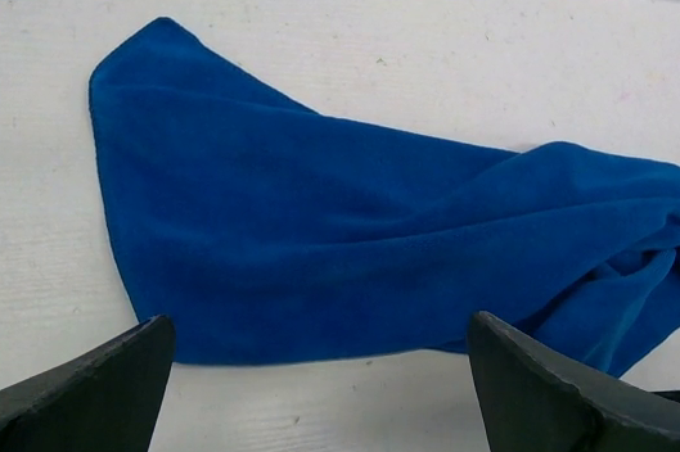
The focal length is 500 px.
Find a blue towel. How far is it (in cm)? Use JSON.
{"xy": [293, 234], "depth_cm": 27.5}
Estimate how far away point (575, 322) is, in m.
0.277
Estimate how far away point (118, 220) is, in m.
0.253
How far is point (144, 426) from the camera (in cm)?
12.5
